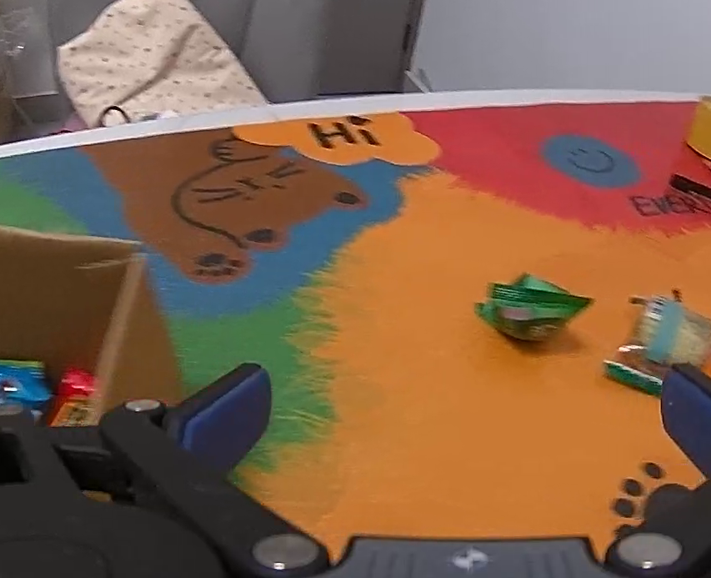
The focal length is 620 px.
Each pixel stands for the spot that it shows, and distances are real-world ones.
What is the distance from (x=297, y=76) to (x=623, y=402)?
0.787m

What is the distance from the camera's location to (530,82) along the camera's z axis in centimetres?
148.9

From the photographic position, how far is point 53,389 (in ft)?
0.884

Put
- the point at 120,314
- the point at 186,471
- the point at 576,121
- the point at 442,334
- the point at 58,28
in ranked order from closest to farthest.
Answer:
the point at 186,471 → the point at 120,314 → the point at 442,334 → the point at 576,121 → the point at 58,28

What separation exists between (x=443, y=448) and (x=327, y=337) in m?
0.089

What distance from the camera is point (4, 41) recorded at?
1352 mm

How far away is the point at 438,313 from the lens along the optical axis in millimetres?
362

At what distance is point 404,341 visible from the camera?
34.3 cm

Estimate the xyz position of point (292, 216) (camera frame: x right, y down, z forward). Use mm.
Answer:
(-43, -48, 414)

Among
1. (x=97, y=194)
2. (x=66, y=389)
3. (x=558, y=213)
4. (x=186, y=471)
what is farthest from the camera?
(x=558, y=213)

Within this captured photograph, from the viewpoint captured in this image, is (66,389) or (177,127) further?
(177,127)

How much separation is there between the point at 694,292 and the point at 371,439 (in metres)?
0.262

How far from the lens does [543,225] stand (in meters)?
0.438

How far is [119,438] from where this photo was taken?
0.091m

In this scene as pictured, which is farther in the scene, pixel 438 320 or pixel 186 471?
pixel 438 320

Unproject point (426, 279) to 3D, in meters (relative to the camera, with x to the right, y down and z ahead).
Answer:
(0.043, -0.006, 0.381)

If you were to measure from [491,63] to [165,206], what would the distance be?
1453 mm

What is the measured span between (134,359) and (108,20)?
83.1 centimetres

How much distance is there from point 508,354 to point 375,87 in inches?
77.64

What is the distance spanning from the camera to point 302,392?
31.1 cm

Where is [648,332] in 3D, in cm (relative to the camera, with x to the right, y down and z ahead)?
(16.7, 2.8, 33.0)

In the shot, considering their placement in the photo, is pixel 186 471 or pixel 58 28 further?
pixel 58 28

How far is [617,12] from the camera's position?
3.781ft
